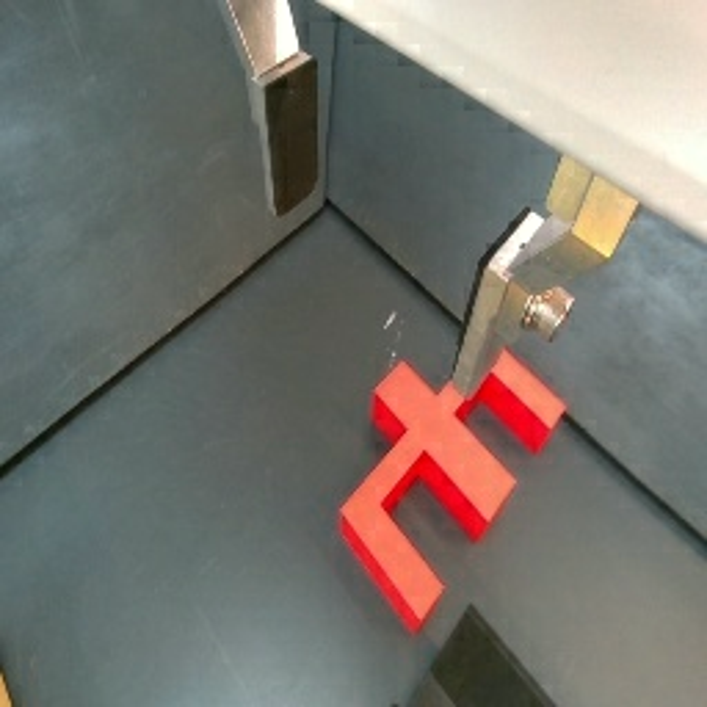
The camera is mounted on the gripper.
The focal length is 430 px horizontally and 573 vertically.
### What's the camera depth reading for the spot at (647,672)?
0.255 m

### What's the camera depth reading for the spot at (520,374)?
0.316 m

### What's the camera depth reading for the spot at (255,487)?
0.307 m

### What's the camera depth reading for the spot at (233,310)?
0.382 m

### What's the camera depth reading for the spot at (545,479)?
0.311 m

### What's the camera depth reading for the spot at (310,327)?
0.374 m

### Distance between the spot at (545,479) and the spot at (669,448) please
0.082 m

